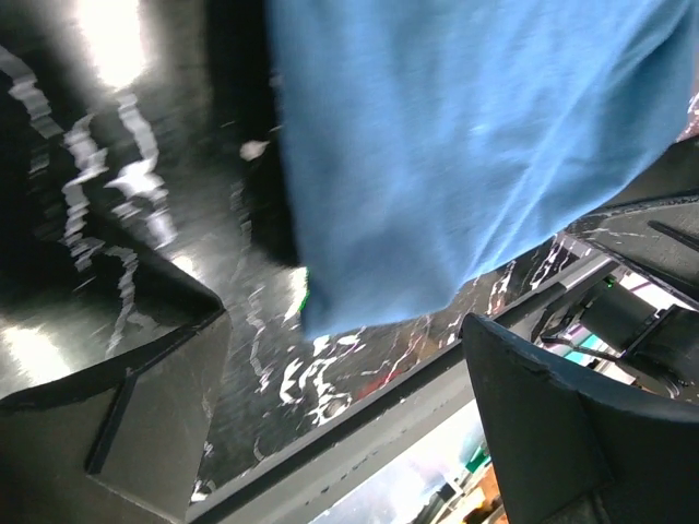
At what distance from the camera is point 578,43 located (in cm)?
13.0

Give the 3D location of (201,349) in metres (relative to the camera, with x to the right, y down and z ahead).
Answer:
(-0.043, 0.024, 0.123)

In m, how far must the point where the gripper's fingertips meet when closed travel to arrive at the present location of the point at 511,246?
0.090

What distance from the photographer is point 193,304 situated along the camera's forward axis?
0.459ft

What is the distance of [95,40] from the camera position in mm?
82

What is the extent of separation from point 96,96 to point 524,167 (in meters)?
0.128

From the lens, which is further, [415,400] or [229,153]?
[415,400]

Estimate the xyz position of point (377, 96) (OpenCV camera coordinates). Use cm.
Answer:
(0.6, -4.1, 10.3)

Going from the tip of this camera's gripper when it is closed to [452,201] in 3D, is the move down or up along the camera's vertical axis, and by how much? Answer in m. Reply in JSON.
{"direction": "up", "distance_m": 0.040}

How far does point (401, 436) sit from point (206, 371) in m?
0.291

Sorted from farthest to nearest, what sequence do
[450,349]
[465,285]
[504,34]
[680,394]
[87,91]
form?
[680,394] > [450,349] > [465,285] > [504,34] > [87,91]

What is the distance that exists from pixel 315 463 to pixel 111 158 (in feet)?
0.852

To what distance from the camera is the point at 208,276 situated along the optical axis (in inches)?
5.37

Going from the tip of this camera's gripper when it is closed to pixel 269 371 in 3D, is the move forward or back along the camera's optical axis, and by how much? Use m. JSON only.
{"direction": "forward", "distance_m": 0.043}

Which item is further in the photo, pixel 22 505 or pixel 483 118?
pixel 483 118

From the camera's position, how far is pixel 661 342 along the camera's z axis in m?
0.415

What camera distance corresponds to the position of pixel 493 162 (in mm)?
139

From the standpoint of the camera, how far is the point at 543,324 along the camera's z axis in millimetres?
440

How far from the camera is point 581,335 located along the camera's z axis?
509mm

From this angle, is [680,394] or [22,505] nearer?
[22,505]

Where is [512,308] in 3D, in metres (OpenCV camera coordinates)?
(0.148, 0.039, 0.388)

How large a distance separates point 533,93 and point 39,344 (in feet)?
0.527

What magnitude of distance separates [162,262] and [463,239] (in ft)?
0.320

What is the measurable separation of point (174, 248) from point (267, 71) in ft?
0.182

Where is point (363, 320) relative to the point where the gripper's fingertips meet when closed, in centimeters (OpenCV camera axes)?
(0.6, -0.1, -0.8)

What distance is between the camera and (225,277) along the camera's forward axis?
14.1cm

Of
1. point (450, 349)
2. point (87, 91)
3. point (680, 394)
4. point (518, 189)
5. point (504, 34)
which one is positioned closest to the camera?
point (87, 91)
